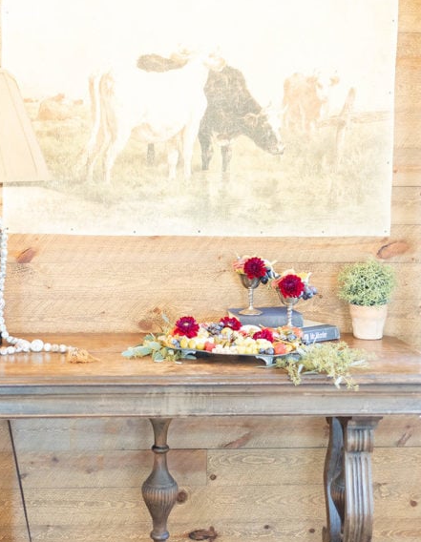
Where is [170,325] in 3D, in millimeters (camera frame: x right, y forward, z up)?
(-124, 2719, -170)

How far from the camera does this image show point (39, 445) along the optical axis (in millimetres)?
2812

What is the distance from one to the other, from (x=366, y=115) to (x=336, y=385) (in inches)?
37.3

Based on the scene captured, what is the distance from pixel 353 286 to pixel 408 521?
86 cm

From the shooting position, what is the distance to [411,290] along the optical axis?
2.87 metres

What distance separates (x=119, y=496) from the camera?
2853 mm

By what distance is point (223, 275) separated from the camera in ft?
9.19

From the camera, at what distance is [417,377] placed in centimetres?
229

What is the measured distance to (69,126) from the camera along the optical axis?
269cm

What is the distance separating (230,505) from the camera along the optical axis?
9.49ft

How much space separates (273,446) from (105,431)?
0.55 meters

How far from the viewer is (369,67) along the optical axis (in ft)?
9.06

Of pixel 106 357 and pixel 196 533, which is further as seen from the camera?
pixel 196 533

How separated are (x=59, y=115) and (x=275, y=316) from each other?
90 centimetres

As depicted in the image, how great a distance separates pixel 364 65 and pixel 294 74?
220mm

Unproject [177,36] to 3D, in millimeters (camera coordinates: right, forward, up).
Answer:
(-103, 2697, 720)

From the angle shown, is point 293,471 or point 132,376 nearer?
point 132,376

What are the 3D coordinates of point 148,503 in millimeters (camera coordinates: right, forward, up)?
(-180, 2543, -672)

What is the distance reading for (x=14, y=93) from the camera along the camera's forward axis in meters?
2.35

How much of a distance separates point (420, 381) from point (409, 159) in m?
0.83

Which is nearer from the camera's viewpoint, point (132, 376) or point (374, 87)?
point (132, 376)
